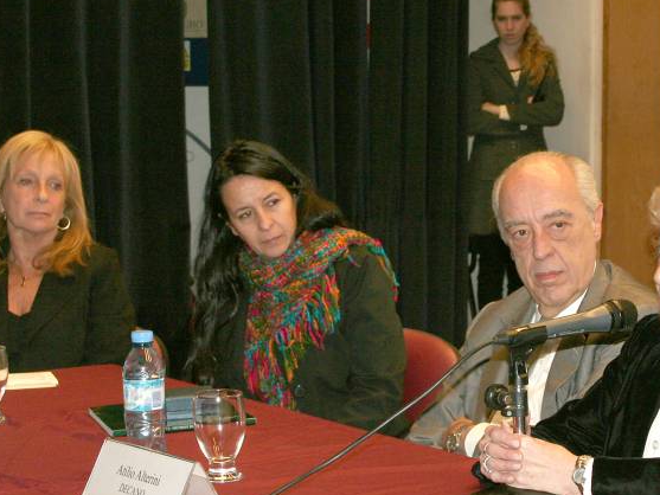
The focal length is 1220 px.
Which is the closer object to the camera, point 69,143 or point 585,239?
point 585,239

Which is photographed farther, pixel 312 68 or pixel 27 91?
pixel 312 68

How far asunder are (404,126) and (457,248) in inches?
27.1

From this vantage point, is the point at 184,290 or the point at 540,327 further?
the point at 184,290

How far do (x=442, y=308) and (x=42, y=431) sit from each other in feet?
12.4

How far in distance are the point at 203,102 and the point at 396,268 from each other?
1238 millimetres

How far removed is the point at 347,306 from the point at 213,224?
503 millimetres

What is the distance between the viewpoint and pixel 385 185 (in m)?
5.81

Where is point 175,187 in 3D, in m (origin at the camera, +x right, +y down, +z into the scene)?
(-0.63, -0.24, 5.02)

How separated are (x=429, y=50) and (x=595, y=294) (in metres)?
3.64

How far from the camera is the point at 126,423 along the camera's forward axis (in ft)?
7.87

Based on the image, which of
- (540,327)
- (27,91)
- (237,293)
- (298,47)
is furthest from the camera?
(298,47)

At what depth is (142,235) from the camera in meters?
4.97

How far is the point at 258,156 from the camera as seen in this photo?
319 centimetres

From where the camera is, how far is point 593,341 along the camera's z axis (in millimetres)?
2478

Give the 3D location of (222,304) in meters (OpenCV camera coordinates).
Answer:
(-0.29, 0.15, 3.29)

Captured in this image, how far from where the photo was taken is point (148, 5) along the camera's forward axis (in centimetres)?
493

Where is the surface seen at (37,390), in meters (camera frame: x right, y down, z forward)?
(-0.68, 0.33, 2.89)

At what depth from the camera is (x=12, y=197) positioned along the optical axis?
11.9 feet

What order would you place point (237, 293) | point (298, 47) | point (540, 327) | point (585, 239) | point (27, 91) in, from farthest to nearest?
point (298, 47) > point (27, 91) > point (237, 293) > point (585, 239) > point (540, 327)

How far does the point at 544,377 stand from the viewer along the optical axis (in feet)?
8.45

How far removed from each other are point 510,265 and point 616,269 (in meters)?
3.55

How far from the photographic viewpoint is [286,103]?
5369 millimetres
